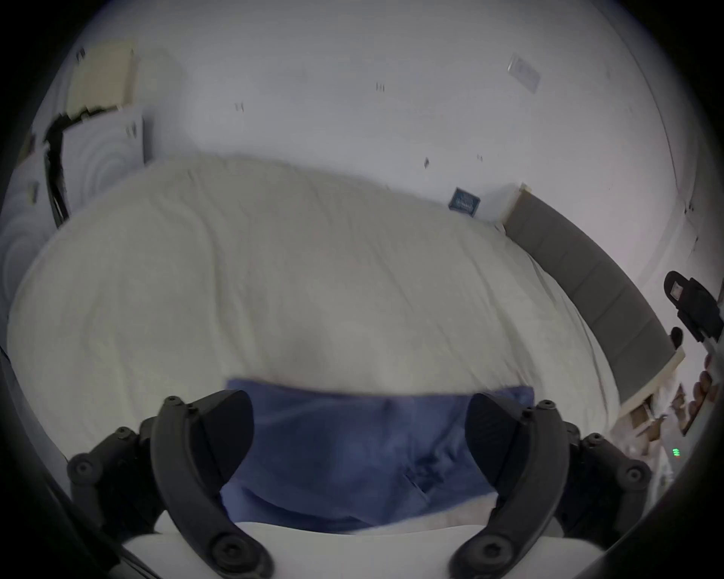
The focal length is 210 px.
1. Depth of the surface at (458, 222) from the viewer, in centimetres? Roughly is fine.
86 cm
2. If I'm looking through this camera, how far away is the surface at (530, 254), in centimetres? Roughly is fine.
84 cm
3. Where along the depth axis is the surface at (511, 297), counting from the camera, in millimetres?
518 mm
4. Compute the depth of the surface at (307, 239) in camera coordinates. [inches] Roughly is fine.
17 in
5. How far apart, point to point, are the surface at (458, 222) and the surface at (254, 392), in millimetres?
949 mm
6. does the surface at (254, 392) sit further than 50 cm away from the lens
No
